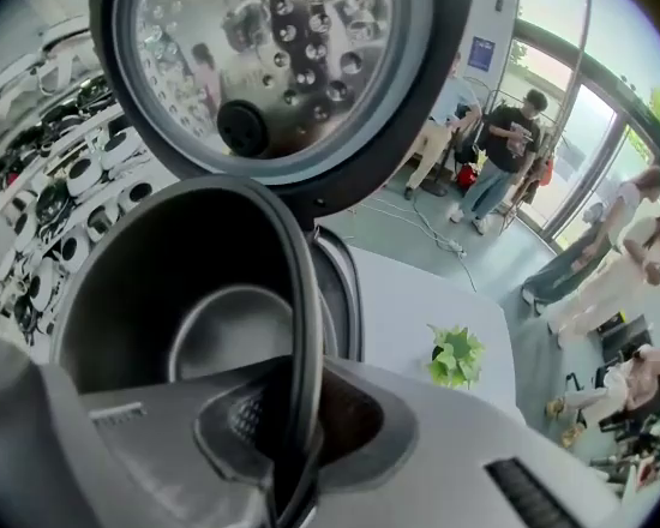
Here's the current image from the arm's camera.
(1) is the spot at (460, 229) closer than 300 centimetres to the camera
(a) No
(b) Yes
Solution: b
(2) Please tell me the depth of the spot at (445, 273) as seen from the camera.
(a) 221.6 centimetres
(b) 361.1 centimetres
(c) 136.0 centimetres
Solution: c
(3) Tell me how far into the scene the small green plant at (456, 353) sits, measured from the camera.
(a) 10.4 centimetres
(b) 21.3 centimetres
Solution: b
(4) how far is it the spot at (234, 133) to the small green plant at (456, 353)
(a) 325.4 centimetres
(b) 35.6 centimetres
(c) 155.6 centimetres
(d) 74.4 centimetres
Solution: b
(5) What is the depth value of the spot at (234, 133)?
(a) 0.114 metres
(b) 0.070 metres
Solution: a
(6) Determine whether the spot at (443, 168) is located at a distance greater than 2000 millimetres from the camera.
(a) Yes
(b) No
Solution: a
